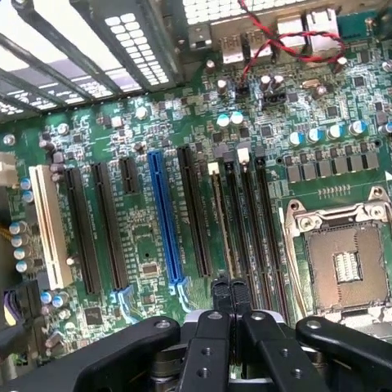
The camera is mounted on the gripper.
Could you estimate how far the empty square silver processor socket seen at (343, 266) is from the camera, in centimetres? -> It's about 21.5 centimetres away.
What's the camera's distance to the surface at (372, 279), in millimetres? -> I'd say 212 millimetres.
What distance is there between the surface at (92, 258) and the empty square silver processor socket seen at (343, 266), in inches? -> It's about 6.9 inches.
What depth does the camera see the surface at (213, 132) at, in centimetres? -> About 22.3 centimetres from the camera.
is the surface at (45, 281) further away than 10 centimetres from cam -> Yes.
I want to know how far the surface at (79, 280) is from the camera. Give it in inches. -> The surface at (79, 280) sits about 9.2 inches away.
